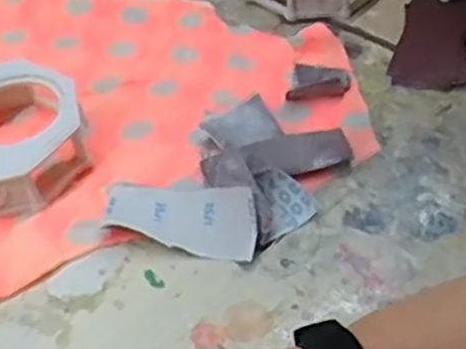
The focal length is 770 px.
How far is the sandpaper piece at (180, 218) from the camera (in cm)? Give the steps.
Edge pixels: (103, 218), (258, 229)
Physical size ≈ 9.6 cm
Apparent size = √((258 - 103)² + (229 - 218)²) = 155 px
Distance = focal length × physical size / apparent size = 770 × 9.6 / 155 = 47.7 cm
